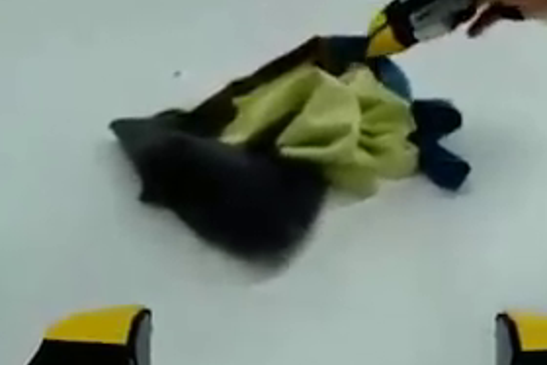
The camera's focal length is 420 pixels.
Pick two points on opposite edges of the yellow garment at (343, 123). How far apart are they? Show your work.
True size ≈ 15.9 cm
Endpoints: (256, 88), (417, 153)
Size in pixels = sqrt((417 - 256)^2 + (153 - 88)^2) = 174 px
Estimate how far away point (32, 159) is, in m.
0.309
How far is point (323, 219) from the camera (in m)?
0.317
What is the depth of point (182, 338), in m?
0.210
